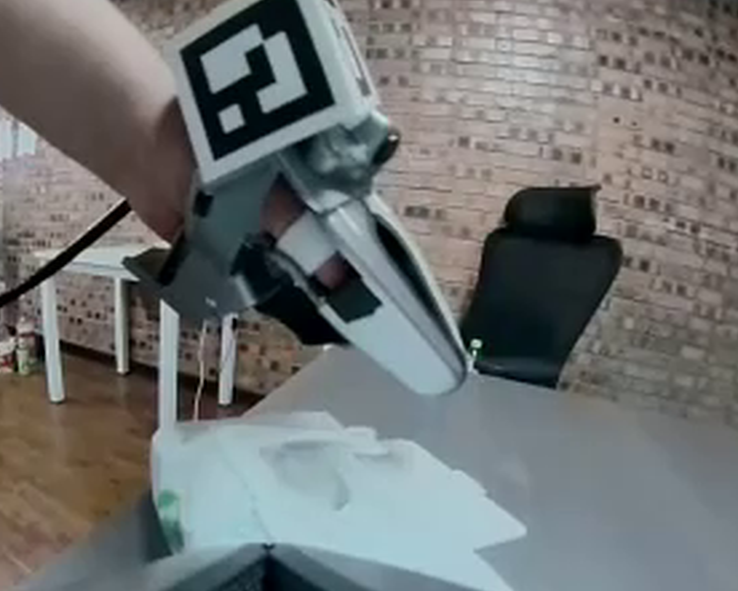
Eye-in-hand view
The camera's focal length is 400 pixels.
How far back is pixel column 469, row 92 relative to pixel column 586, row 225, as seen by the camera?
0.48 m
How far away from the viewer does pixel column 610, row 127 sit?
1.49 m
What's the depth of pixel column 290, row 268 in this frame?
0.16 m
Of pixel column 118, row 316 and pixel column 474, row 175, which is a longer way from the camera?
Pixel column 118, row 316
depth of pixel column 397, row 92
1.63 m
